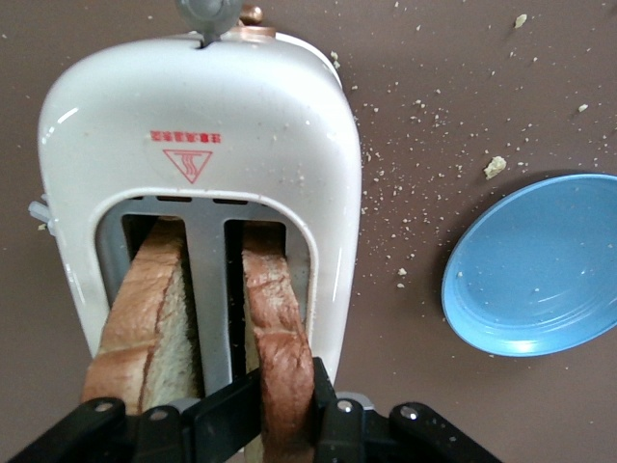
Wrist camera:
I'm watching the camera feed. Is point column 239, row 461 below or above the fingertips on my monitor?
below
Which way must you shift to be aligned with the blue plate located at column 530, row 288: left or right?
right
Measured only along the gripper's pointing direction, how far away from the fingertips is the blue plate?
198 mm
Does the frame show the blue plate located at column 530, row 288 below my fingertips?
no
